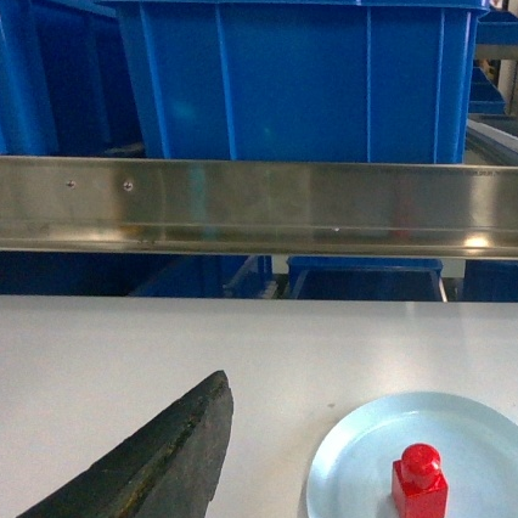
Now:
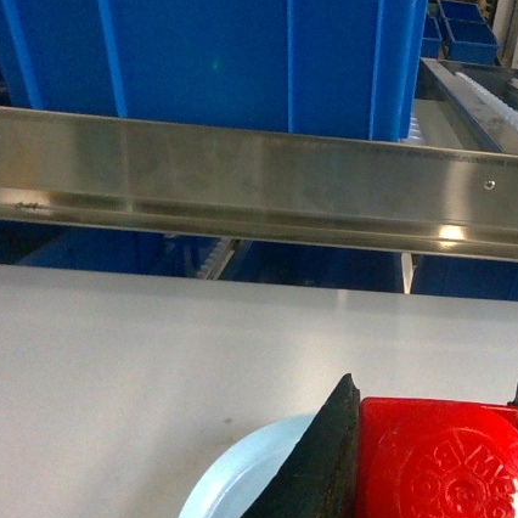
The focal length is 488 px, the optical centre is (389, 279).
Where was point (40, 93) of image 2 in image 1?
[170, 147]
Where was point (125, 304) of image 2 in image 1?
[225, 322]
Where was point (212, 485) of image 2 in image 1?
[332, 448]
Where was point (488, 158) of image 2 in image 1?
out of view
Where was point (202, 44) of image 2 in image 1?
[299, 97]
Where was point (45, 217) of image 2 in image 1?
[164, 248]
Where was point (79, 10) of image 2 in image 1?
[207, 80]
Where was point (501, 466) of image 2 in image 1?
moved
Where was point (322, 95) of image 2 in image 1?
[395, 130]
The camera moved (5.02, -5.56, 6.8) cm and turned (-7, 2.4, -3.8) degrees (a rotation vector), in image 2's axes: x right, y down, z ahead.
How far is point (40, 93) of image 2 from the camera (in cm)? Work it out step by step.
Match in image 1: (170, 147)
Lens distortion: small
Without the rotation = (170, 147) rotated by (7, -2.4, 3.8) degrees = (146, 61)
Parallax in x = 146 - 40 = 106 px
Pixels from centre = 146 - 389 = -243 px
Depth = (focal length × move right - pixels from centre × move ahead) / parallax = (488 × 5.02 - (-243) × 6.8) / 106 = (2449.76 - (-1652.4)) / 106 = 4102.16 / 106 = 38.7 cm
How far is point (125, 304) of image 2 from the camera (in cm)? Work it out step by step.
Match in image 1: (225, 322)
Lens distortion: small
Without the rotation = (225, 322) rotated by (7, -2.4, 3.8) degrees = (202, 251)
Parallax in x = 202 - 125 = 77 px
Pixels from centre = 202 - 389 = -187 px
Depth = (focal length × move right - pixels from centre × move ahead) / parallax = (488 × 5.02 - (-187) × 6.8) / 77 = (2449.76 - (-1271.6)) / 77 = 3721.36 / 77 = 48.3 cm
